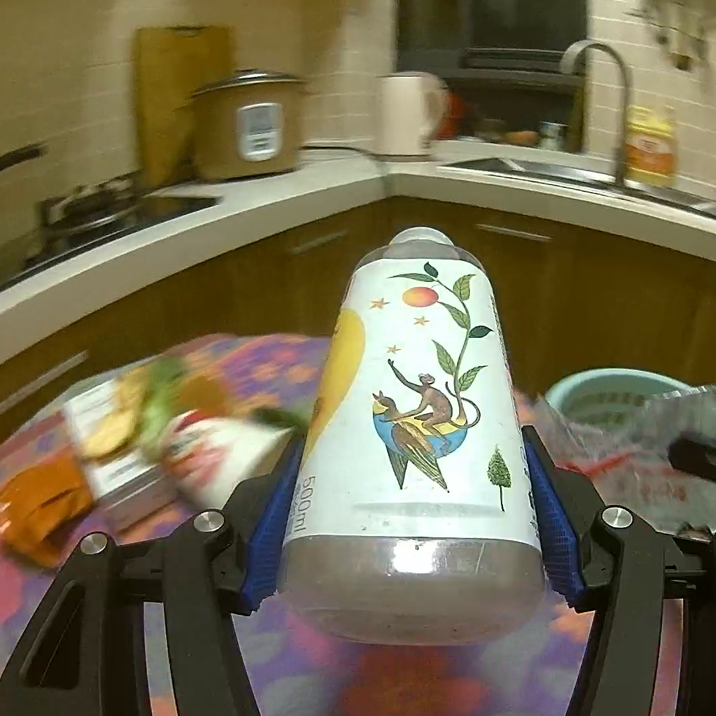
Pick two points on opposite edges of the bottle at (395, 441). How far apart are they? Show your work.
True span ~ 5.4 cm
Edge pixels: (303, 454), (518, 424)
Apparent span = sqrt((518 - 303)**2 + (454 - 424)**2) = 217 px
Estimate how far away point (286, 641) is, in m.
0.172
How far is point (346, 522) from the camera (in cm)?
7.7
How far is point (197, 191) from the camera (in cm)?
70.9
